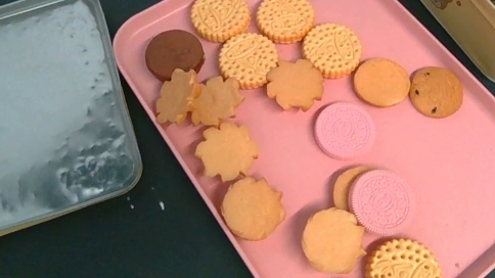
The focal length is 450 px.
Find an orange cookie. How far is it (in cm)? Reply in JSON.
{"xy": [252, 210], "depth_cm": 28.9}
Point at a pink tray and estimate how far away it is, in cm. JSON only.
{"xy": [481, 170], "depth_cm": 31.9}
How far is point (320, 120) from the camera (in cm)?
32.6
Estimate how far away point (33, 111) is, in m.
0.33
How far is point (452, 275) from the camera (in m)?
0.29
